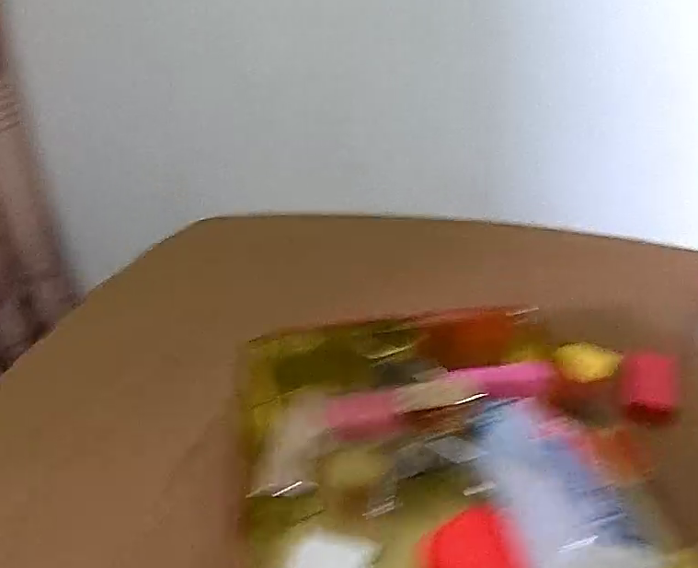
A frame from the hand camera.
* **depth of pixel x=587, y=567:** 17.2 centimeters.
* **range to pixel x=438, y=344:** 32.8 centimeters.
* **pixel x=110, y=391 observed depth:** 38.4 centimeters.
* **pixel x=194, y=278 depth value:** 52.4 centimeters.
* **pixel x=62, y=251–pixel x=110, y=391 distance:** 56.4 centimeters.
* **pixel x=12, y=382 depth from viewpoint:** 42.2 centimeters.
